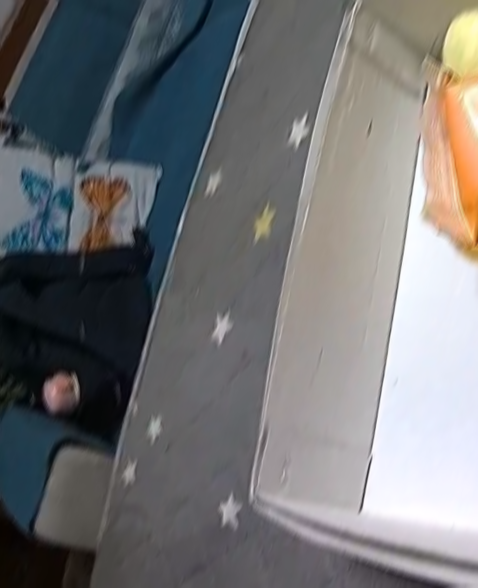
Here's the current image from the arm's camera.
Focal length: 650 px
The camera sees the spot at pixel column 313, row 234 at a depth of 0.314 m.
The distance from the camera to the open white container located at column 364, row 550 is 0.222 m.
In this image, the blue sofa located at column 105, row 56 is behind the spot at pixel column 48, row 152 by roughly 0.248 m.
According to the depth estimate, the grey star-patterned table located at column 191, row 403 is 0.492 m from the camera.
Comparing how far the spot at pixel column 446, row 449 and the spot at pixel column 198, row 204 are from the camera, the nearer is the spot at pixel column 446, row 449.
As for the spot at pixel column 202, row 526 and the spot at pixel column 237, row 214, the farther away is the spot at pixel column 237, row 214.
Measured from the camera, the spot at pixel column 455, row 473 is 0.276 m away.
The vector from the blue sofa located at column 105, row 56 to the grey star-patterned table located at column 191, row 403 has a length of 1.647 m.
